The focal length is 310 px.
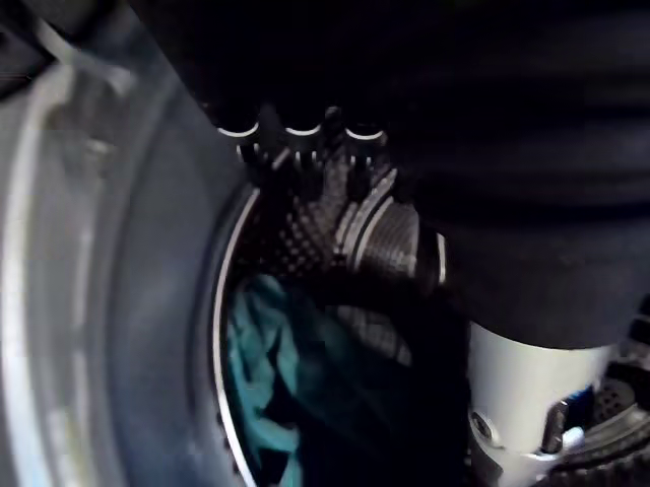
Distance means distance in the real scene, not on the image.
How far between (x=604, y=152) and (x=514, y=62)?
0.052 ft

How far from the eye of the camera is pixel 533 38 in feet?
0.121

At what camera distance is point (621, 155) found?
1.49 inches

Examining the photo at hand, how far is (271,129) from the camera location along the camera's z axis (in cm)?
10.4

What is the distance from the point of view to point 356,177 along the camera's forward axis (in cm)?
14.4

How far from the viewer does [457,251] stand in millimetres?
62

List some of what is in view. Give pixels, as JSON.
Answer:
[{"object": "clothes", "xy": [259, 366]}, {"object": "drum", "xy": [310, 233]}]

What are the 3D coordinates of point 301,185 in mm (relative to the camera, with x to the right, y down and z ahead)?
(-14, -30, 133)

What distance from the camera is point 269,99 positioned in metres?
0.076

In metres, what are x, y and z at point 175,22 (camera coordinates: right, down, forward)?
(-0.029, -0.043, 0.057)

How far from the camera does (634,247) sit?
46 mm

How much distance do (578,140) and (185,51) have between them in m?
0.072

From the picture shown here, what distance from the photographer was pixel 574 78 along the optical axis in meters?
0.037
